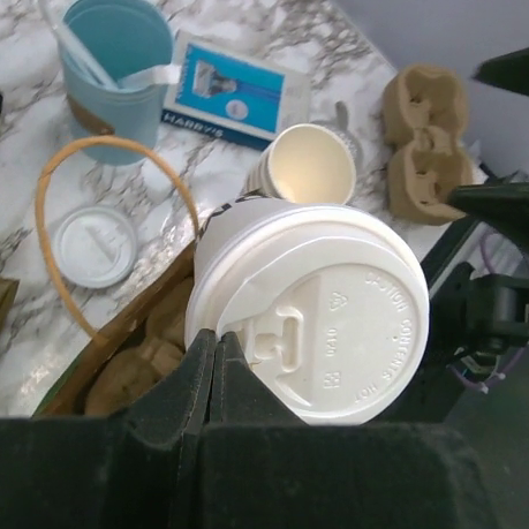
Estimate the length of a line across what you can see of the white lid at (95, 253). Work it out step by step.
Physical size ~ 9.1 cm
Endpoints: (95, 206), (95, 287)
Size in the image = 287 - 206 = 81 px
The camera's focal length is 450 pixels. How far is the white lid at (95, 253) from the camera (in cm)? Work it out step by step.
Depth = focal length * physical size / size in the image = 450 * 9.1 / 81 = 50.6 cm
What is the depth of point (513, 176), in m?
0.73
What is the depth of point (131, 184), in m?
0.55
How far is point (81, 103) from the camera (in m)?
0.43
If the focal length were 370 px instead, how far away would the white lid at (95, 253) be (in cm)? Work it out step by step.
Depth = focal length * physical size / size in the image = 370 * 9.1 / 81 = 41.6 cm
